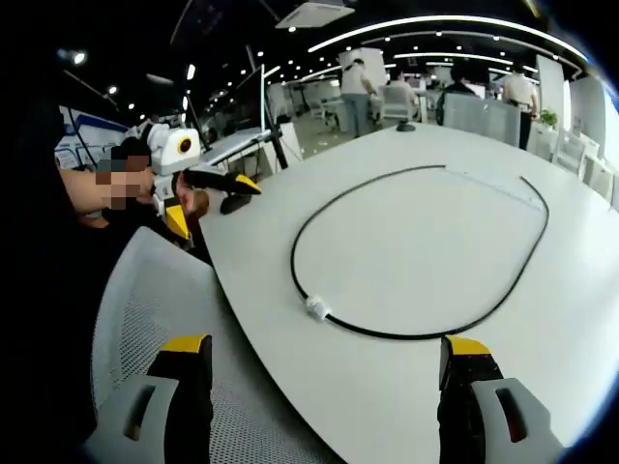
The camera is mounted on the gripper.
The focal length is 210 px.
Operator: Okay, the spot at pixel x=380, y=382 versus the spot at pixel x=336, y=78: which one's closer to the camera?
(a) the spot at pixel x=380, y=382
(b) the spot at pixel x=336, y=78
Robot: a
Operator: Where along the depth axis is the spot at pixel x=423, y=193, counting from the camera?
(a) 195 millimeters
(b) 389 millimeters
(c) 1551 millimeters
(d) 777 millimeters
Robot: b
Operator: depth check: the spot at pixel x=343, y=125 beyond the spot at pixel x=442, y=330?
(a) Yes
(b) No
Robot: a
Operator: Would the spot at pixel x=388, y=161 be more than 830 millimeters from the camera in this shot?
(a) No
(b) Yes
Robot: a
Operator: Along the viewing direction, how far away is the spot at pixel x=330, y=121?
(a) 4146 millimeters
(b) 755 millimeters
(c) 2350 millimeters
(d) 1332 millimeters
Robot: a
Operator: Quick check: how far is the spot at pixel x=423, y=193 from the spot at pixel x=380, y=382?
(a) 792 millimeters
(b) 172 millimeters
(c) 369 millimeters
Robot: c
